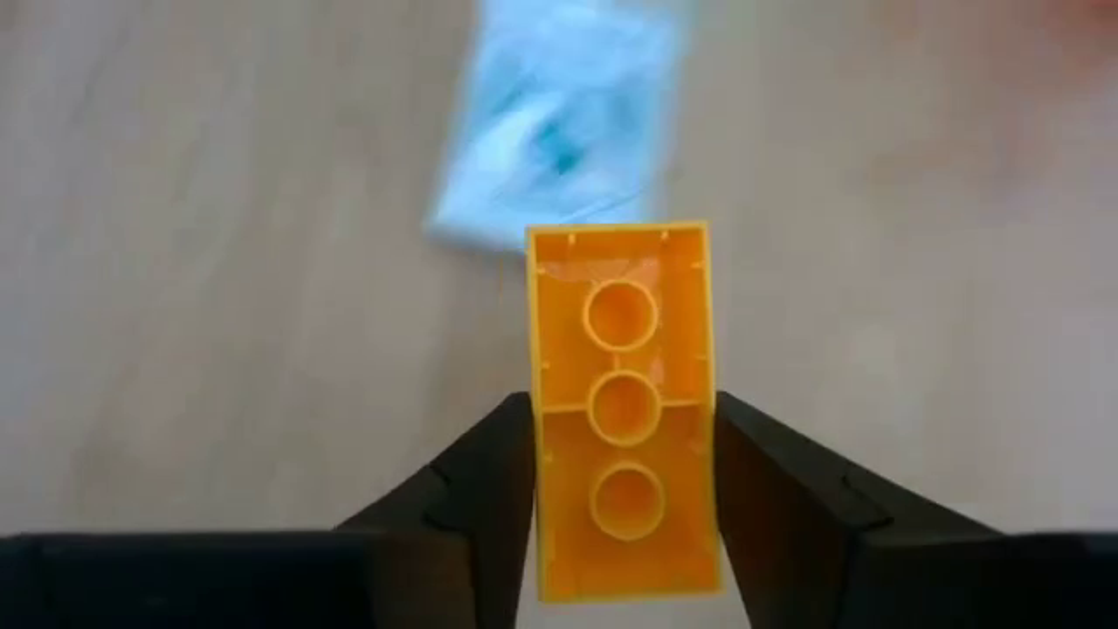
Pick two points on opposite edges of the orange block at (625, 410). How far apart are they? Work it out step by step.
True span ≈ 3.1 cm
Opposite edges: (536, 414), (712, 408)
Span in pixels = √((712 - 536)² + (414 - 408)²) = 176 px
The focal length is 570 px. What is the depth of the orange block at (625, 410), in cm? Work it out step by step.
Distance from the camera = focal length · true span / span in pixels = 570 · 3.1 / 176 = 10.0 cm
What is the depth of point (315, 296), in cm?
17.5
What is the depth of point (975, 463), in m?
0.215
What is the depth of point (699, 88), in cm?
20.7
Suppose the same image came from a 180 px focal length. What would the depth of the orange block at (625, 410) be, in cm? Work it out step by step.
Distance from the camera = focal length · true span / span in pixels = 180 · 3.1 / 176 = 3.2 cm
